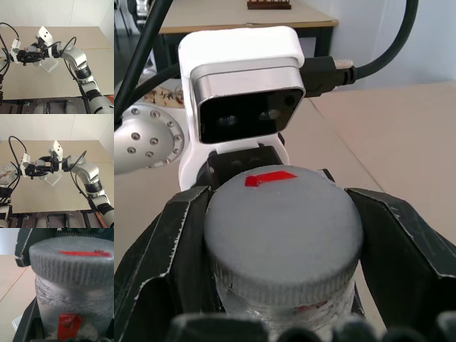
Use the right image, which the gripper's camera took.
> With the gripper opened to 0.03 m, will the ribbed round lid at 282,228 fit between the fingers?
no
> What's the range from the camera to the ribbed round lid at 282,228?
The ribbed round lid at 282,228 has a depth from the camera of 0.083 m.
